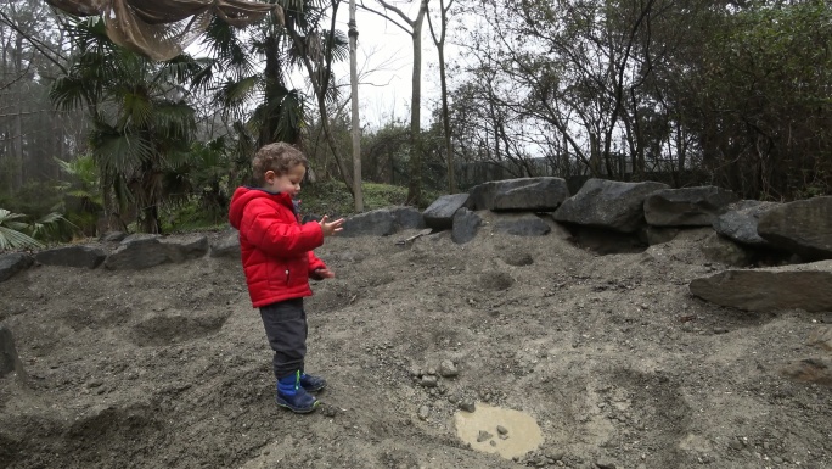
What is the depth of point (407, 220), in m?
5.477
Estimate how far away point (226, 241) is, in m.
4.969
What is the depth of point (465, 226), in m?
4.879
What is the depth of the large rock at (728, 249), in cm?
376.4
